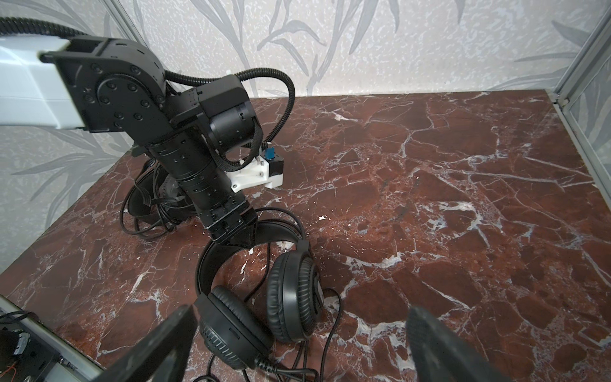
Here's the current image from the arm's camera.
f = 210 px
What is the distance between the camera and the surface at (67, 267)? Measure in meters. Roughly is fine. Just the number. 0.47
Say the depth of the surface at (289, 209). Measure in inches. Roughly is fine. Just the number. 17
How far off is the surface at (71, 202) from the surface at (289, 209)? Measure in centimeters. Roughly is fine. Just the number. 72
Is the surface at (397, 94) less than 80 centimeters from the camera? Yes.
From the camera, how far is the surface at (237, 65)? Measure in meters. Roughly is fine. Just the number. 0.72
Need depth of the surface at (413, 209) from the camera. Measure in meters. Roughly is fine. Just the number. 0.37
